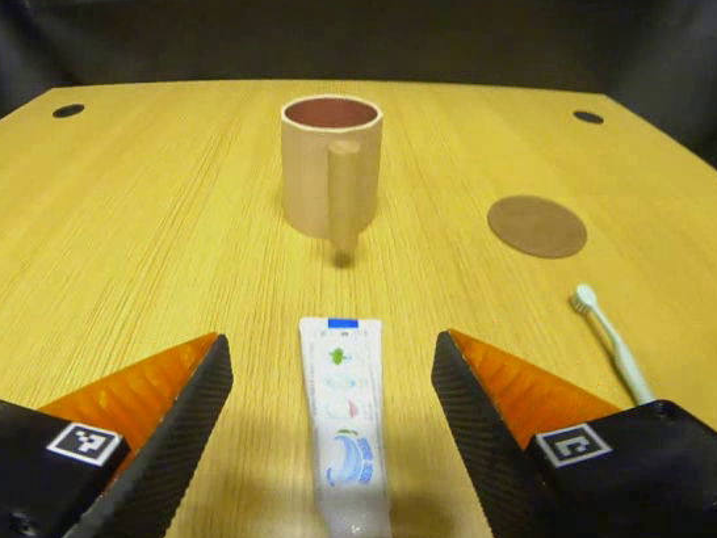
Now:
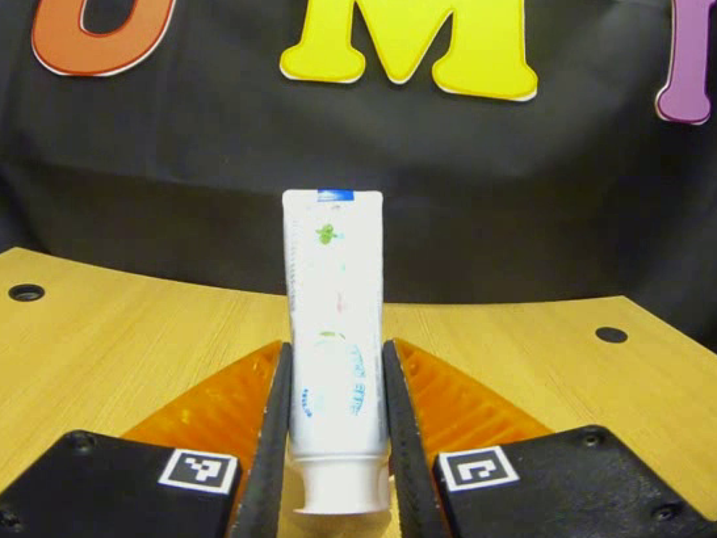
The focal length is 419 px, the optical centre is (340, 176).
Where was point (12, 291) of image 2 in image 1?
[56, 113]
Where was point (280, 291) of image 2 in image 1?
[285, 77]
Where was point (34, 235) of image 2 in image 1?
[68, 71]
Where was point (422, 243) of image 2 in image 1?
[407, 26]
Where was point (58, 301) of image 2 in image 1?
[94, 112]
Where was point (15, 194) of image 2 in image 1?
[48, 40]
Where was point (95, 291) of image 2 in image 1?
[125, 100]
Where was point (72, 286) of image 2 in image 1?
[107, 99]
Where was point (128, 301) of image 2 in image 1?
[159, 99]
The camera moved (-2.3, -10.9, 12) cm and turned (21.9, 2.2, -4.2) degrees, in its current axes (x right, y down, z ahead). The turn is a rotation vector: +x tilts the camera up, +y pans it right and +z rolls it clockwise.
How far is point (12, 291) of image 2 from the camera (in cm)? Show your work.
Same point in image 1: (56, 113)
Lens distortion: too large to triangulate
Depth ≈ 40.9 cm
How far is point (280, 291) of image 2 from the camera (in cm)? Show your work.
Same point in image 1: (285, 77)
Lens distortion: too large to triangulate
Depth ≈ 56.0 cm
